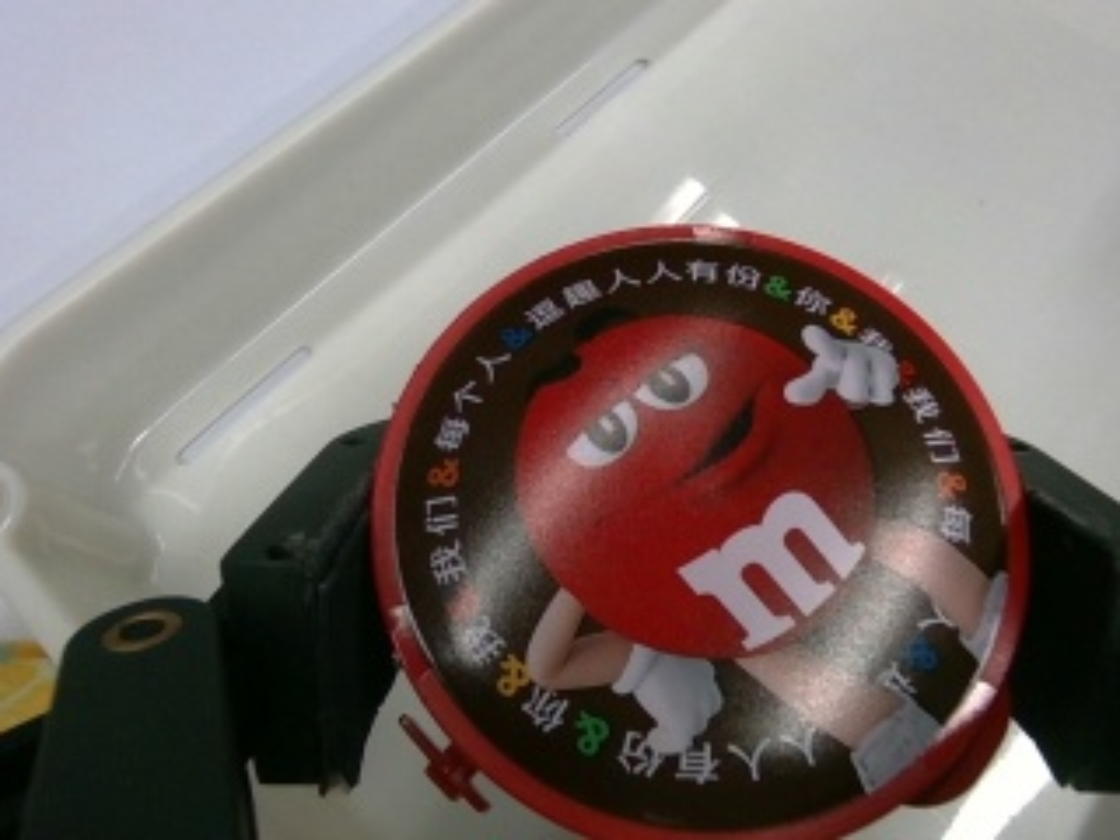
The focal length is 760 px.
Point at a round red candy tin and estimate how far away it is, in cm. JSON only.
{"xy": [701, 537], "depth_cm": 7.5}
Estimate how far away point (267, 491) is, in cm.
15.5
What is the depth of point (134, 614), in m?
0.067
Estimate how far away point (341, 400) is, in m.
0.164
